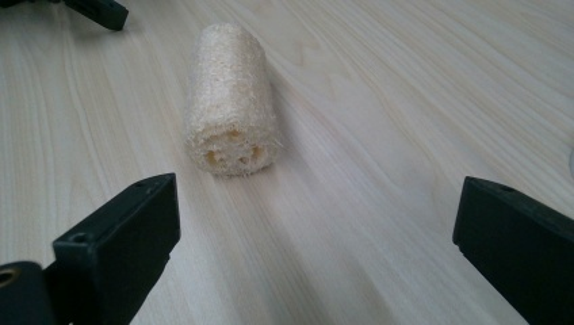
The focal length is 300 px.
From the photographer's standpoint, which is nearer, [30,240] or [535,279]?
[535,279]

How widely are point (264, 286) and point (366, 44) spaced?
0.622 feet

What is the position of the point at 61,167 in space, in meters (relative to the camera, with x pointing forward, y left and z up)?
(0.183, 0.141, -0.003)

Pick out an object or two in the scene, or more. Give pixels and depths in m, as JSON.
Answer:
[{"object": "sponge roll", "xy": [230, 102], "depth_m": 0.137}]

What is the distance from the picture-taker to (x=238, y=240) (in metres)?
0.153

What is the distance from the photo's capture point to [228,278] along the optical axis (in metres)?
0.144

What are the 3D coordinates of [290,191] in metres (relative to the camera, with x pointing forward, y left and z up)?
(0.166, -0.002, -0.017)

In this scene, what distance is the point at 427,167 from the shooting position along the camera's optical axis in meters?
0.170

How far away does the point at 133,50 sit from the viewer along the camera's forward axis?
0.783 ft

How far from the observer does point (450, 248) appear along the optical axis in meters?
0.146

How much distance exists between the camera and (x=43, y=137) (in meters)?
0.197

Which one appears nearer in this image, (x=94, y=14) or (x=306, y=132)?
(x=306, y=132)

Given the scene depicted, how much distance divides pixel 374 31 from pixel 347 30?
0.85 inches

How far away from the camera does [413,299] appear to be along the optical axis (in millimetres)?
135

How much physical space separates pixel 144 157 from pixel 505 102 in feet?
0.774

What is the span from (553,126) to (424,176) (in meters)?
0.092

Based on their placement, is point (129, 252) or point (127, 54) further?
point (127, 54)

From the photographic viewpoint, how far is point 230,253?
14.9cm
